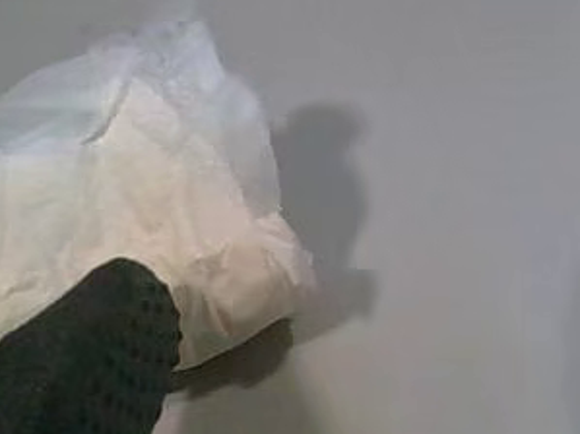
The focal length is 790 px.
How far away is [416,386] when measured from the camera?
0.12 m

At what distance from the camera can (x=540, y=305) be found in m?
0.12

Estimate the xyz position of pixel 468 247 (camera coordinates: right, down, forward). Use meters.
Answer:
(0.031, 0.005, 0.135)

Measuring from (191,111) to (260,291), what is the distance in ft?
0.10

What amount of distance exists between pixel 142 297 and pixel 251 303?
0.90 inches

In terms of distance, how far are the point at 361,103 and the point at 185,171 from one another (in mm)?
71

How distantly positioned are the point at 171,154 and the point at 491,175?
0.07 m

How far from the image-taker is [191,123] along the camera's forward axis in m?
0.12

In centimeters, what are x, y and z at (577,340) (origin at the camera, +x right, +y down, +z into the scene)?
(4.4, 1.9, 11.5)

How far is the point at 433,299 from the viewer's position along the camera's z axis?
0.13 m

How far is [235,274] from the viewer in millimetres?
112

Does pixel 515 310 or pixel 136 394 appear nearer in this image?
pixel 136 394

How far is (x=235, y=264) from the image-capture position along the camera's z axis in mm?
112

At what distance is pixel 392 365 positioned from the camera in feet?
0.39

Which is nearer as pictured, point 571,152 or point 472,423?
point 472,423

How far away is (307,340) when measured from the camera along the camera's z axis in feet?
0.41

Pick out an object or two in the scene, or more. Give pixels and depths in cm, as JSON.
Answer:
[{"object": "tissue", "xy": [84, 227], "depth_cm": 11.3}]

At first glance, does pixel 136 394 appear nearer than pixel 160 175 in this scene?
Yes
